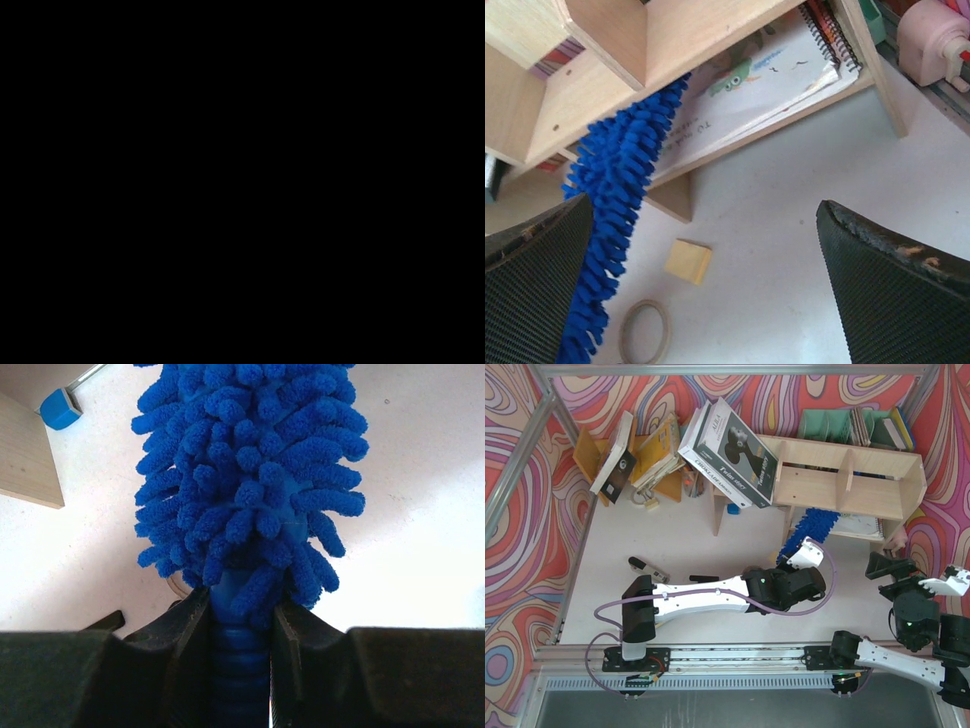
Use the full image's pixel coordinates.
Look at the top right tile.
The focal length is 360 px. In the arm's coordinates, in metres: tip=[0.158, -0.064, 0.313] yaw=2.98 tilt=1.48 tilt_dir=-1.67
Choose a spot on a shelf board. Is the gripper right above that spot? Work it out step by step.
Shelf board: at (718, 5)
Going straight down, the gripper lands at: (877, 324)
Offset right in the image ≈ -0.029 m
Offset up in the image ≈ 0.238 m
Image right, in the arm's axes = (cos(yaw), sin(yaw)) = (cos(2.98), sin(2.98)) = (-0.987, 0.161)
Image up, in the arm's axes = (-sin(yaw), cos(yaw)) = (-0.161, -0.987)
Move = offset right · image right + offset up · image up = -0.029 · (-0.987, 0.161) + 0.238 · (-0.161, -0.987) = (-0.010, -0.240) m
Goal = tip + move = (0.158, -0.064) + (-0.010, -0.240) = (0.148, -0.304) m
Distance to move = √((-0.010)² + (-0.240)²) = 0.240 m
Lined up (within 0.02 m)? 0.240 ≥ 0.02, so no
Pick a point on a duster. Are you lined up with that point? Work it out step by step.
Duster: at (617, 178)
Going straight down, the gripper lands at: (877, 324)
Offset right in the image ≈ -0.148 m
Offset up in the image ≈ 0.100 m
Image right, in the arm's axes = (cos(yaw), sin(yaw)) = (cos(2.98), sin(2.98)) = (-0.987, 0.161)
Image up, in the arm's axes = (-sin(yaw), cos(yaw)) = (-0.161, -0.987)
Move = offset right · image right + offset up · image up = -0.148 · (-0.987, 0.161) + 0.100 · (-0.161, -0.987) = (0.130, -0.123) m
Goal = tip + move = (0.158, -0.064) + (0.130, -0.123) = (0.288, -0.187) m
Distance to move = √(0.130² + (-0.123)²) = 0.179 m
Lined up (within 0.02 m)? 0.179 ≥ 0.02, so no
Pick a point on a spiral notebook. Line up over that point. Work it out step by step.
Spiral notebook: at (763, 86)
Going straight down, the gripper lands at: (877, 324)
Offset right in the image ≈ -0.037 m
Offset up in the image ≈ 0.230 m
Image right, in the arm's axes = (cos(yaw), sin(yaw)) = (cos(2.98), sin(2.98)) = (-0.987, 0.161)
Image up, in the arm's axes = (-sin(yaw), cos(yaw)) = (-0.161, -0.987)
Move = offset right · image right + offset up · image up = -0.037 · (-0.987, 0.161) + 0.230 · (-0.161, -0.987) = (-0.001, -0.233) m
Goal = tip + move = (0.158, -0.064) + (-0.001, -0.233) = (0.157, -0.297) m
Distance to move = √((-0.001)² + (-0.233)²) = 0.233 m
Lined up before moving (within 0.02 m)? 0.233 ≥ 0.02, so no
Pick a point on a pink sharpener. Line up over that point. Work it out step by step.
Pink sharpener: at (933, 37)
Going straight down, the gripper lands at: (877, 324)
Offset right in the image ≈ 0.139 m
Offset up in the image ≈ 0.276 m
Image right, in the arm's axes = (cos(yaw), sin(yaw)) = (cos(2.98), sin(2.98)) = (-0.987, 0.161)
Image up, in the arm's axes = (-sin(yaw), cos(yaw)) = (-0.161, -0.987)
Move = offset right · image right + offset up · image up = 0.139 · (-0.987, 0.161) + 0.276 · (-0.161, -0.987) = (-0.182, -0.250) m
Goal = tip + move = (0.158, -0.064) + (-0.182, -0.250) = (-0.024, -0.314) m
Distance to move = √((-0.182)² + (-0.250)²) = 0.309 m
Lined up before moving (within 0.02 m)? 0.309 ≥ 0.02, so no
